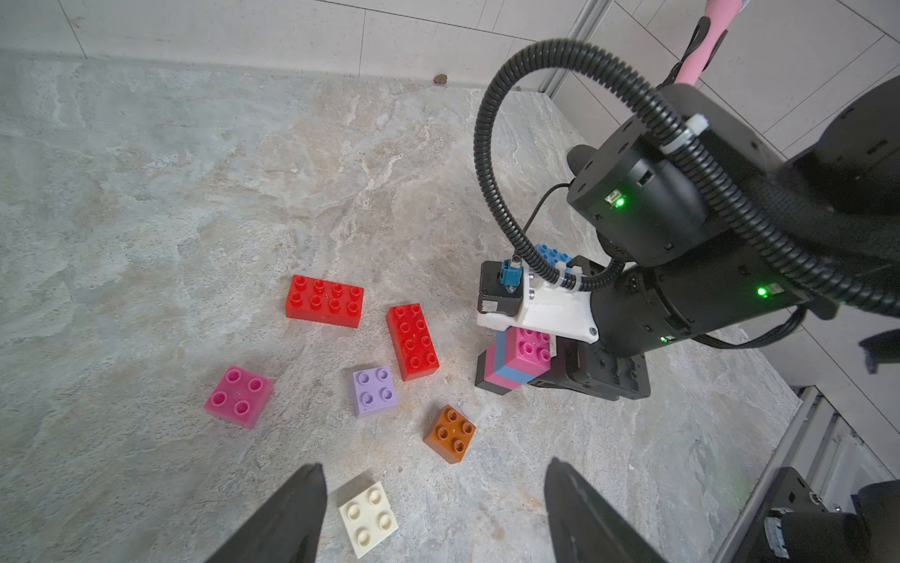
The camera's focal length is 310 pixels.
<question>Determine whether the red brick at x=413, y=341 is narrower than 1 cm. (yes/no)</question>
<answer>no</answer>
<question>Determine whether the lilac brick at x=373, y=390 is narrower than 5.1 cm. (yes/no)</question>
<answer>yes</answer>
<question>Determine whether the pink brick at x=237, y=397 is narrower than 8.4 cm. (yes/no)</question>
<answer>yes</answer>
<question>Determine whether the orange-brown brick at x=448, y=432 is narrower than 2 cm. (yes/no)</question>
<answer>no</answer>
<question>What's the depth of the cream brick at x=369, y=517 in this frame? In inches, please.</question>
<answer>The depth is 8 in.</answer>
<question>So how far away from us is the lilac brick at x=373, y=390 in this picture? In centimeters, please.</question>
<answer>The depth is 25 cm.</answer>
